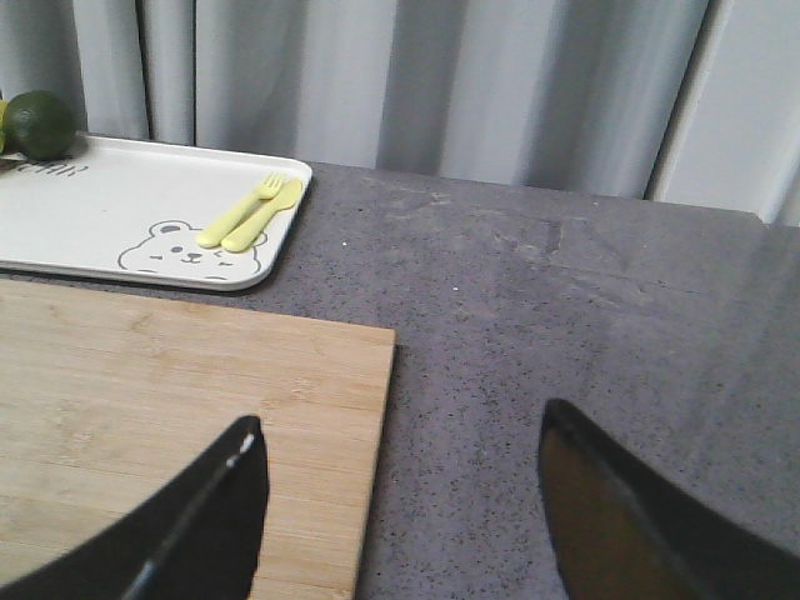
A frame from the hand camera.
- the wooden cutting board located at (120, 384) sideways correction (mm): 171 to the left
- forward reach from the gripper tips to the wooden cutting board (mm): 230
